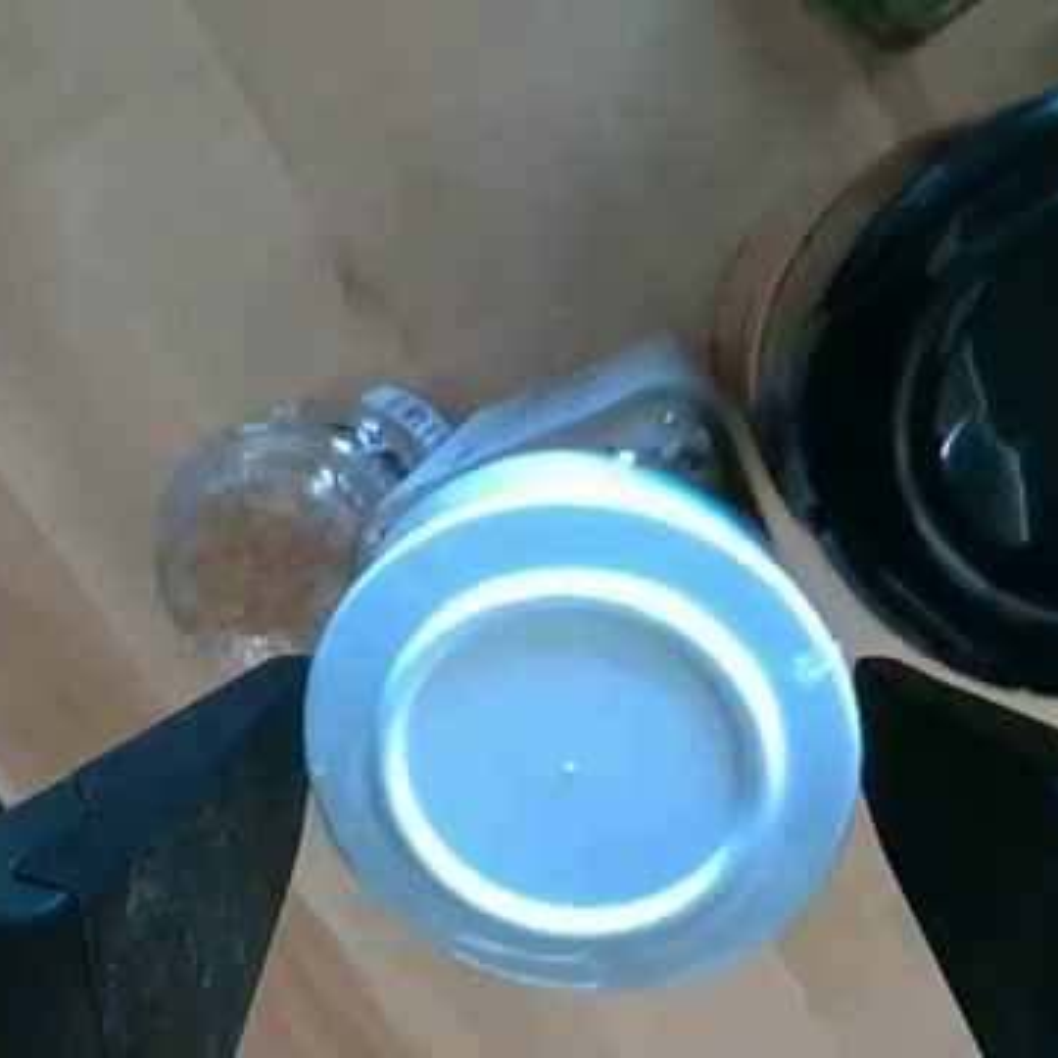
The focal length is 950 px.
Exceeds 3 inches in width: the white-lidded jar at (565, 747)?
No.
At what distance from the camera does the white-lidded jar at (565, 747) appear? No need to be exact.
About 8 centimeters.
